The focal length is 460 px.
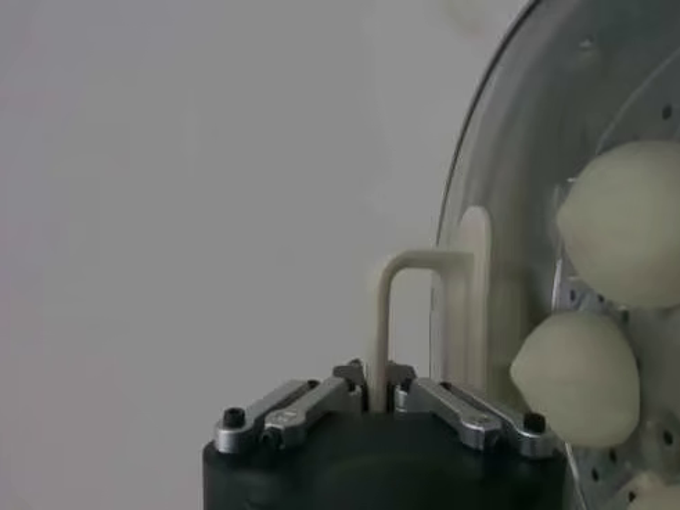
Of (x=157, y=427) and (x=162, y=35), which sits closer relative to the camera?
(x=157, y=427)

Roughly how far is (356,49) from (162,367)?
405 mm

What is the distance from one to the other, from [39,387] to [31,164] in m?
0.237

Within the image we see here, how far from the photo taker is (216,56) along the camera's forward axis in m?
0.510

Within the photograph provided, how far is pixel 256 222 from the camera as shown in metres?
0.496

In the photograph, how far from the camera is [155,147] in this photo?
50.1 centimetres

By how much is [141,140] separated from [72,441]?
0.322 meters

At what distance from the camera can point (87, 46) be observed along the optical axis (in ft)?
1.684

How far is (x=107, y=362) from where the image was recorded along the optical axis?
1.572 ft

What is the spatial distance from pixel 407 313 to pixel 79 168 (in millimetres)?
388

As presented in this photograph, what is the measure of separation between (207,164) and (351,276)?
19.8cm

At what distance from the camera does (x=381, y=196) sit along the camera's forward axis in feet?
1.633

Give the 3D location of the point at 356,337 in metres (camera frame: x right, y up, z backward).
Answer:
(0.018, -0.087, -0.483)

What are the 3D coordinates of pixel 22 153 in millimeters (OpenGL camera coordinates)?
(-343, 110, -501)

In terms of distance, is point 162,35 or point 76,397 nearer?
point 76,397

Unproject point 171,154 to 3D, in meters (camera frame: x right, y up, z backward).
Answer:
(-0.183, 0.108, -0.501)

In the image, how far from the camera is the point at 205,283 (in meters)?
0.488

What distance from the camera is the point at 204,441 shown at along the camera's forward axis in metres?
0.470

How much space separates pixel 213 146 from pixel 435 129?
24.4 cm

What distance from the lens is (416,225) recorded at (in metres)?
0.494
